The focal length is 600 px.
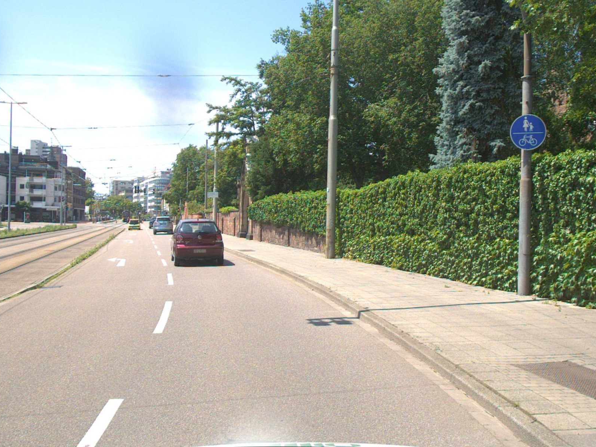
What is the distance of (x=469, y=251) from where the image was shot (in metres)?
13.0

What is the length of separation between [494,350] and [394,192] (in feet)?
32.6

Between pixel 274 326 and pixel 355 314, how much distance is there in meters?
1.62

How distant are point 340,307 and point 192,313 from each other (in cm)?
253

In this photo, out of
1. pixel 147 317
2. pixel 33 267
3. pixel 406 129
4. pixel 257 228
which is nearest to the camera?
pixel 147 317

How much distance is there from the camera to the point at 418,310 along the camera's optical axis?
9.38 metres

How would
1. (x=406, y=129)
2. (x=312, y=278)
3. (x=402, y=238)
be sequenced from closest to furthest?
(x=312, y=278) → (x=402, y=238) → (x=406, y=129)

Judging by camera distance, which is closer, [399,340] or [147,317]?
[399,340]

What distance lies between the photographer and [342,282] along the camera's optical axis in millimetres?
13445

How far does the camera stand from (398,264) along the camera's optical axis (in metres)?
16.2

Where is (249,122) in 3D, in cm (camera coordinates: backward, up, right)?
(-4306, 691, -350)

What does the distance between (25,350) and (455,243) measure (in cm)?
947

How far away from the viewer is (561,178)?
33.1ft

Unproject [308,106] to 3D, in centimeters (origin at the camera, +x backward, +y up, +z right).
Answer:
(-3265, 604, 59)

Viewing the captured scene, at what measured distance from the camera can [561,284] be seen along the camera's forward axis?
1013 centimetres

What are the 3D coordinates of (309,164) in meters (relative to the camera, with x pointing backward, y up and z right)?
(-31.75, 2.95, 0.60)

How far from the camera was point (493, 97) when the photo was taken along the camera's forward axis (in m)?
15.6

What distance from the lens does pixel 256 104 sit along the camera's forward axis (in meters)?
43.7

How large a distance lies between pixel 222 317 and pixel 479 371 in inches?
183

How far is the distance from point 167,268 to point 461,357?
546 inches

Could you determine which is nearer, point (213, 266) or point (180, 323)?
point (180, 323)

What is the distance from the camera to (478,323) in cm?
823

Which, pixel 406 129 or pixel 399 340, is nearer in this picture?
pixel 399 340
